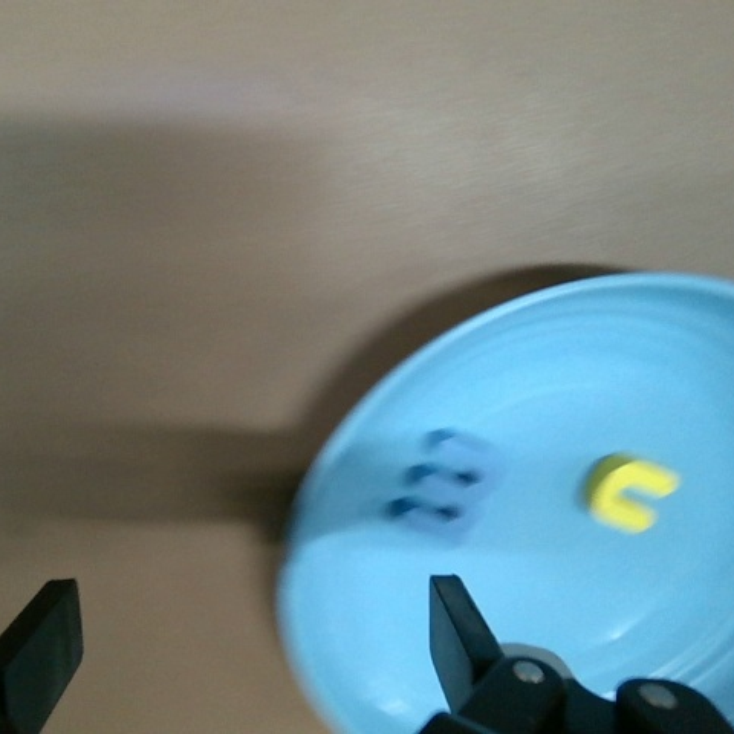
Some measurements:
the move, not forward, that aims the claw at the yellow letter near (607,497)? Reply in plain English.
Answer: 4.5 in right and 0.5 in up.
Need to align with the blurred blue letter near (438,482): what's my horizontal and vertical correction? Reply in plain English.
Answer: Move 2.3 in right and 0.8 in up.
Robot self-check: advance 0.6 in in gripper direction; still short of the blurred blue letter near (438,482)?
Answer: Yes.
